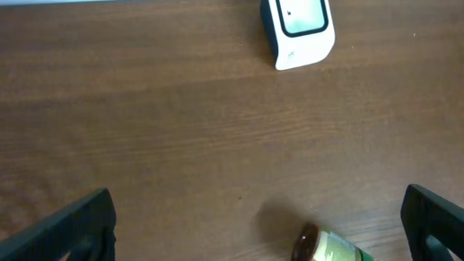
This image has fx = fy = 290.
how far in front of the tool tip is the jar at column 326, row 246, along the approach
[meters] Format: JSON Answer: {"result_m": 0.161}
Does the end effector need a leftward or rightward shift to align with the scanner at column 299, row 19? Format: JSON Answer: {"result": "right"}
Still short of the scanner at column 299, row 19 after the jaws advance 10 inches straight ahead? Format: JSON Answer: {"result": true}
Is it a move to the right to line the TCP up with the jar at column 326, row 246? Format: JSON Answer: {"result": true}
